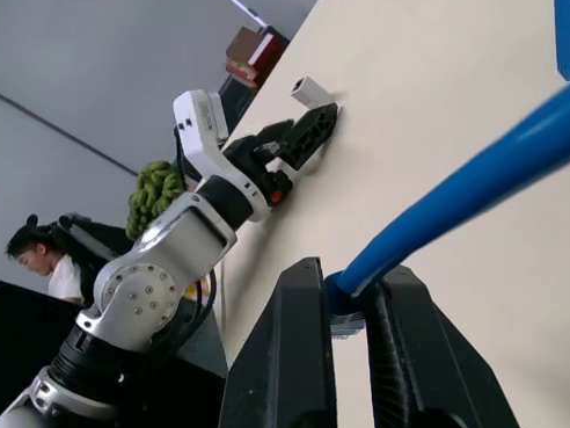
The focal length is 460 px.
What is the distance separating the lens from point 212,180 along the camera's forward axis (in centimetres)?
38.1

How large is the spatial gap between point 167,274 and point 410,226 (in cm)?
30.6

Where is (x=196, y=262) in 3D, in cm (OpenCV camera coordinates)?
(-7.0, 3.9, 36.2)

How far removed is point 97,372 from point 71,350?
25mm

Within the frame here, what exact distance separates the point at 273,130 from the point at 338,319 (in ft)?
1.127

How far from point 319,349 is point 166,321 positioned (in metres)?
0.311

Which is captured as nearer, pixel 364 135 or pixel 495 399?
pixel 495 399

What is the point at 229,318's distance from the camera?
38.7cm

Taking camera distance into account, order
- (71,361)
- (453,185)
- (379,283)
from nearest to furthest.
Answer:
(453,185)
(379,283)
(71,361)

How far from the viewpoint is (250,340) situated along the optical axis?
7.0 centimetres

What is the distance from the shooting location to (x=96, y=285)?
1.114ft

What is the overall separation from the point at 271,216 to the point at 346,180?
109 mm

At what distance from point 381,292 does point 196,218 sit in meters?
0.295

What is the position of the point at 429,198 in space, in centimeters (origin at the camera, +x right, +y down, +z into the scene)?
(1.9, -0.2, 6.0)

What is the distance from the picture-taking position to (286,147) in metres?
0.392

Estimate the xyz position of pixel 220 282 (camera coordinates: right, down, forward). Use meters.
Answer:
(-0.064, 0.068, 0.453)

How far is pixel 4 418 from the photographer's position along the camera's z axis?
31.1 cm

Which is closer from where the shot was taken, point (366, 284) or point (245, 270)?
point (366, 284)

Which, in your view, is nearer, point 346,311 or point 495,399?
point 495,399

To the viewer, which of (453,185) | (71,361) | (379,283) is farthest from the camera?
(71,361)

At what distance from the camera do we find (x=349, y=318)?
0.281ft

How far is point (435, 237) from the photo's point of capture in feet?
0.203

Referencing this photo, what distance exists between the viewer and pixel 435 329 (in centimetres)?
6.9
